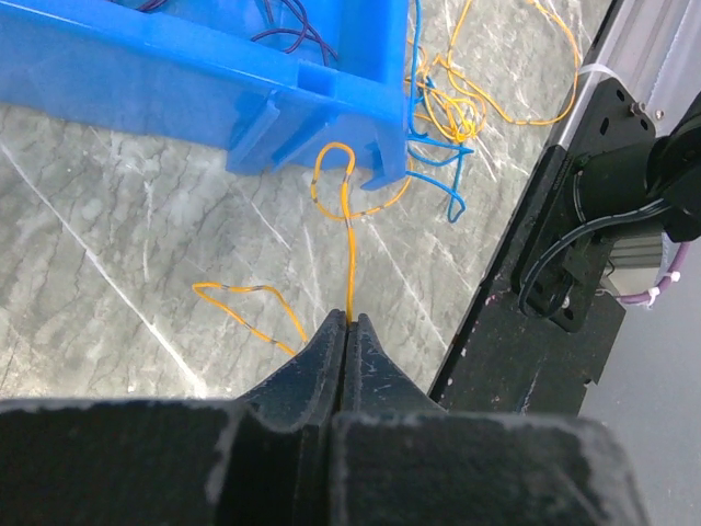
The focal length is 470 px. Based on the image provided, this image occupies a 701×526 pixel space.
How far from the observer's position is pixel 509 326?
0.315 m

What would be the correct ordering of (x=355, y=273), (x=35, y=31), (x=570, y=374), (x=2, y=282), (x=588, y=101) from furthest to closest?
(x=588, y=101) → (x=570, y=374) → (x=355, y=273) → (x=2, y=282) → (x=35, y=31)

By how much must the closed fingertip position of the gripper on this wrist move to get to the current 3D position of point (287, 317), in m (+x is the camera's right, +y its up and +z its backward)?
(-0.034, -0.010, -0.104)

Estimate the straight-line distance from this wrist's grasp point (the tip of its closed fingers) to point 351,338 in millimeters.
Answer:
31

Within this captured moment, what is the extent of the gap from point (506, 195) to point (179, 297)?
8.69 inches

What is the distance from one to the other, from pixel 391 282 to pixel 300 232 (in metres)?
0.063

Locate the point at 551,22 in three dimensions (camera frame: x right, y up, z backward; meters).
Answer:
(0.154, 0.184, -0.353)

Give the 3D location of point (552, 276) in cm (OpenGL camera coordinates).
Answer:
(14.0, -0.9, -32.1)

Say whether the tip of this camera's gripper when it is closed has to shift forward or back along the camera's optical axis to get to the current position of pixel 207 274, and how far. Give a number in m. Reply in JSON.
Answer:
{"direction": "forward", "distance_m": 0.088}

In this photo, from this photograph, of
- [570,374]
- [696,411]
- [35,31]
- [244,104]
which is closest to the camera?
[35,31]

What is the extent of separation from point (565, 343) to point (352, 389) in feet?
0.964

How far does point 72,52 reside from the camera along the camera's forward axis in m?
0.142

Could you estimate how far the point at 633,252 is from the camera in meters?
0.341

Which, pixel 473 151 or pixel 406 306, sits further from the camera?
pixel 473 151

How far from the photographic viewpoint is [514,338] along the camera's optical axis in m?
0.315

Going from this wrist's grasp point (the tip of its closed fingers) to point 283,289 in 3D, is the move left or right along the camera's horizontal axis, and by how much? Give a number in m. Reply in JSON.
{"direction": "left", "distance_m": 0.036}

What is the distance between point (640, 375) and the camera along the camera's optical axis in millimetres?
369

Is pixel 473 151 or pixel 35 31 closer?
pixel 35 31

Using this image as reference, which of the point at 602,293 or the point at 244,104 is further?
the point at 602,293

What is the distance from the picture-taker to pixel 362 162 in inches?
9.18

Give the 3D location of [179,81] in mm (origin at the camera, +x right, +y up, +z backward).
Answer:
(-55, 58, -155)

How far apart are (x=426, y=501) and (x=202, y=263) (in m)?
0.221

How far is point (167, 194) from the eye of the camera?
231mm

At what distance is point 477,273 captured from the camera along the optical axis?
30.8 cm

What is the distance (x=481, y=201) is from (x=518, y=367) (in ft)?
0.378

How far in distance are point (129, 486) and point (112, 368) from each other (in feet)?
0.692

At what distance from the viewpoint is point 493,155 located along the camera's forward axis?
12.59 inches
